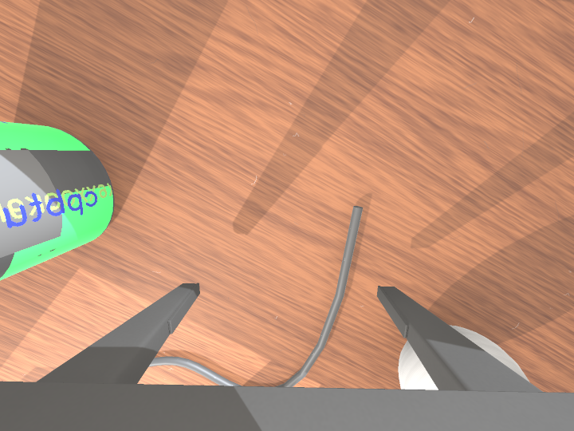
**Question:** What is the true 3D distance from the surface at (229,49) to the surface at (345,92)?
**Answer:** 0.06 m

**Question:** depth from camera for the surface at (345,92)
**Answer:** 0.11 m

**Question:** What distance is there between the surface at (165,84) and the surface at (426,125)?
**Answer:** 0.13 m

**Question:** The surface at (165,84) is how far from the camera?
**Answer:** 0.11 m

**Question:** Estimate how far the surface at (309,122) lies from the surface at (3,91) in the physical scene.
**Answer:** 0.16 m

